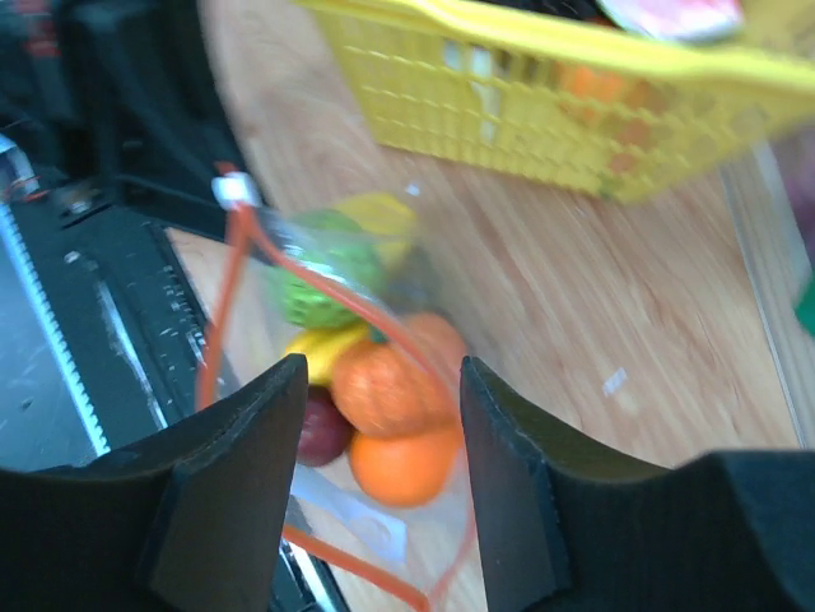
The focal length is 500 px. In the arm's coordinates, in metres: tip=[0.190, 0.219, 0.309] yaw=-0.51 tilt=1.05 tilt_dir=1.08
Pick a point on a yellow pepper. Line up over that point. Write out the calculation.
Yellow pepper: pixel (321, 344)
Spot straight below the gripper: (395, 378)
Error right in the image ≈ -0.046 m
Error up in the image ≈ 0.021 m
Image right, in the arm's axes = (cos(yaw), sin(yaw)) = (cos(-0.51), sin(-0.51)) = (0.873, -0.488)
Image up, in the arm's axes = (-sin(yaw), cos(yaw)) = (0.488, 0.873)
Move = error right × image right + error up × image up = -0.046 × (0.873, -0.488) + 0.021 × (0.488, 0.873) = (-0.030, 0.041) m
New position = tip + move = (0.190, 0.219) + (-0.030, 0.041) = (0.160, 0.260) m
Distance to move = √((-0.030)² + 0.041²) = 0.051 m
Lined up before the move (within 0.02 m)? 0.051 ≥ 0.02, so no
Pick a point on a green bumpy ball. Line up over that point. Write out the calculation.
Green bumpy ball: pixel (310, 309)
Spot straight below the gripper: (395, 378)
Error right in the image ≈ -0.051 m
Error up in the image ≈ 0.040 m
Image right, in the arm's axes = (cos(yaw), sin(yaw)) = (cos(-0.51), sin(-0.51)) = (0.873, -0.488)
Image up, in the arm's axes = (-sin(yaw), cos(yaw)) = (0.488, 0.873)
Move = error right × image right + error up × image up = -0.051 × (0.873, -0.488) + 0.040 × (0.488, 0.873) = (-0.025, 0.060) m
New position = tip + move = (0.190, 0.219) + (-0.025, 0.060) = (0.165, 0.279) m
Distance to move = √((-0.025)² + 0.060²) = 0.065 m
Lined up before the move (within 0.02 m)? 0.065 ≥ 0.02, so no
